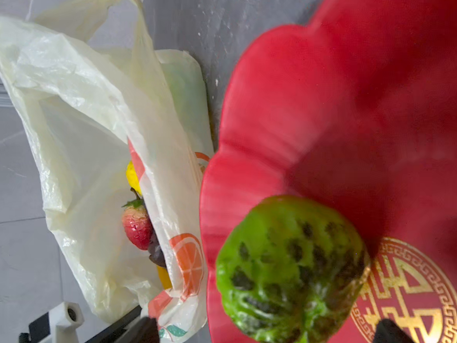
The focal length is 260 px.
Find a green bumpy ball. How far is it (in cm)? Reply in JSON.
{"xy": [294, 261], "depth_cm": 10.5}
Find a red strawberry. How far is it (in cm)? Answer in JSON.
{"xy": [136, 223], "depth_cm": 37.1}
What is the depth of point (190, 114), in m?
0.276
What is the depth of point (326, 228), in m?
0.113
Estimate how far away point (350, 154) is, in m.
0.138
